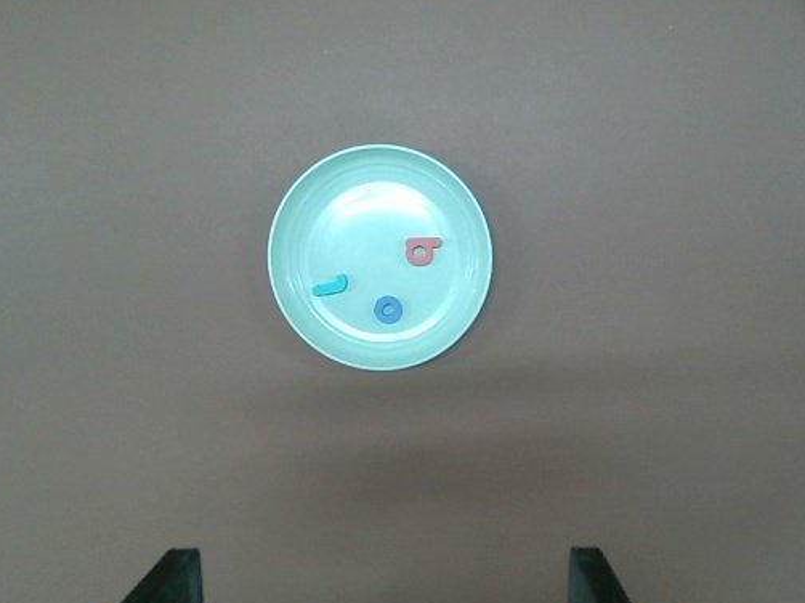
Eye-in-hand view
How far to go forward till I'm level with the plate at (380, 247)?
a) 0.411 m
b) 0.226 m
a
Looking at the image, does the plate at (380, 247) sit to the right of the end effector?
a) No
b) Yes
a
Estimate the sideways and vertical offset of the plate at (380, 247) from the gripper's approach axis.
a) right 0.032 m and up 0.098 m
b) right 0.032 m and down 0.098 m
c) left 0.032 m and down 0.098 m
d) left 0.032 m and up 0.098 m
d
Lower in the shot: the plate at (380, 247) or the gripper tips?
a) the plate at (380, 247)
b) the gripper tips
b
